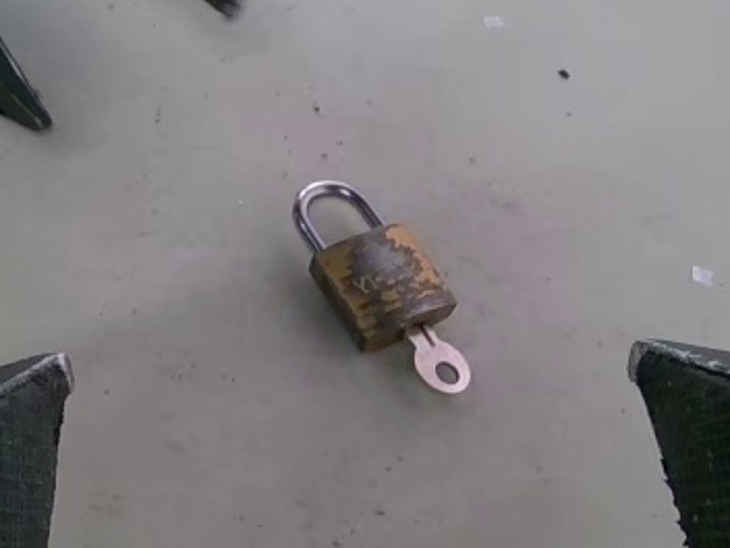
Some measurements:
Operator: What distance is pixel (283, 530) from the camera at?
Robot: 154mm
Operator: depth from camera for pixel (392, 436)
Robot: 171mm
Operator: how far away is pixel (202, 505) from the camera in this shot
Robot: 153mm
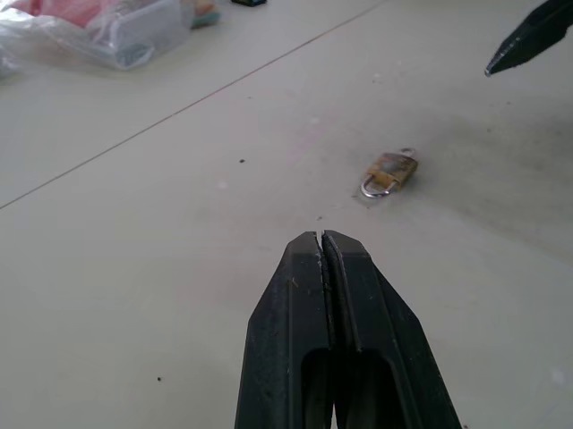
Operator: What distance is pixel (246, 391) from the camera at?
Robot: 56mm
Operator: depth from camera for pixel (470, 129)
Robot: 252mm
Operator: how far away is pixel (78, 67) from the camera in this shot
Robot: 360mm
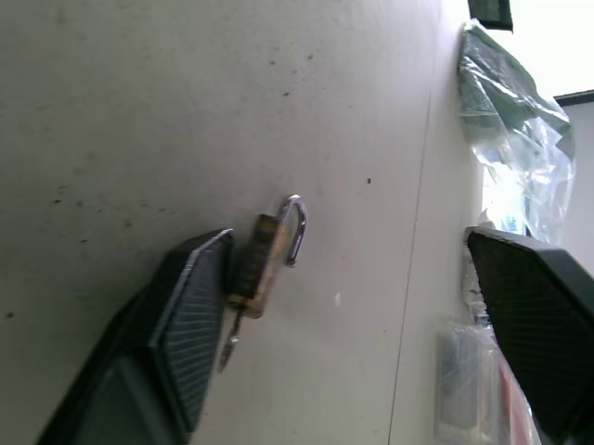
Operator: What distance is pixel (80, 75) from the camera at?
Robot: 73mm
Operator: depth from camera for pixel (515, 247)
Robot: 76mm
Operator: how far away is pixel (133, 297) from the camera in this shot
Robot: 79mm
